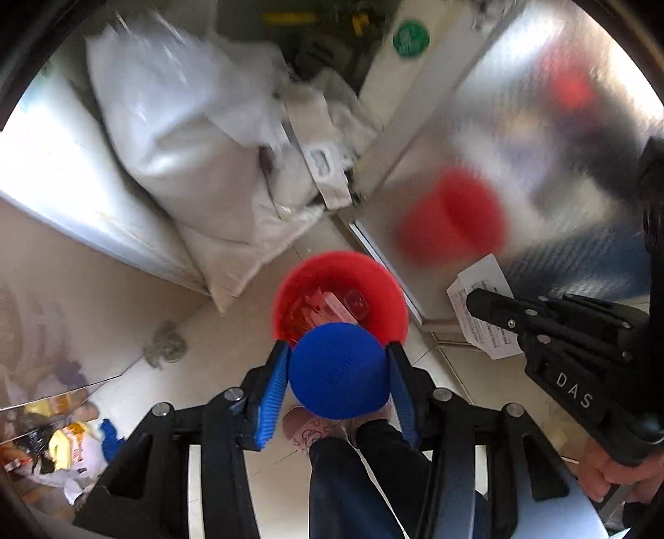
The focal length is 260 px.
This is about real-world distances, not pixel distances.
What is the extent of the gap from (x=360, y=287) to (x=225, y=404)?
0.47m

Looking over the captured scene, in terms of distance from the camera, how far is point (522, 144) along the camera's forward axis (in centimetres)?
16.8

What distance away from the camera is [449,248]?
0.38m

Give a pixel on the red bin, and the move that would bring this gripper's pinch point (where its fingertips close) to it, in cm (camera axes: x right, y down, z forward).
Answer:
(340, 292), offset (1.3, 0.2, 43.2)

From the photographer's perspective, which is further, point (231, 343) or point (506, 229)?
point (231, 343)

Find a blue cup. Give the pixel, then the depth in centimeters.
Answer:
(339,371), 9.9 centimeters

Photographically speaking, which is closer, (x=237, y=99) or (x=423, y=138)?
(x=237, y=99)

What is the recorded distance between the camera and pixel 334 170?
43.2cm

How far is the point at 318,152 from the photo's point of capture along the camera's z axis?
1.308 ft

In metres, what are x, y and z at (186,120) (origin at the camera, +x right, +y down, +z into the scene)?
(-0.141, -0.148, 0.175)

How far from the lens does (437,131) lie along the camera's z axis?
249 mm

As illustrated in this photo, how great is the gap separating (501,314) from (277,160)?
0.43 m

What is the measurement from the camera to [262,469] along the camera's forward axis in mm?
553

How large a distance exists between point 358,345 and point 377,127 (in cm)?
33.5

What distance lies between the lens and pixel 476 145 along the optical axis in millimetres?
218

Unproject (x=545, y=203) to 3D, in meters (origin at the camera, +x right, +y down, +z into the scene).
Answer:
(0.214, -0.075, 0.184)

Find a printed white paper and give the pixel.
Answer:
(490, 273)

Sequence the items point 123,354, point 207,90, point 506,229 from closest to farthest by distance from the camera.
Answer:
point 207,90
point 506,229
point 123,354

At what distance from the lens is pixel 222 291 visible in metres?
0.47

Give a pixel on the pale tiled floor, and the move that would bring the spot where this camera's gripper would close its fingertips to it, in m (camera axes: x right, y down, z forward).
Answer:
[233,332], offset (-0.262, 0.108, 0.470)

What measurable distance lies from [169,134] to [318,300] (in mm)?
435
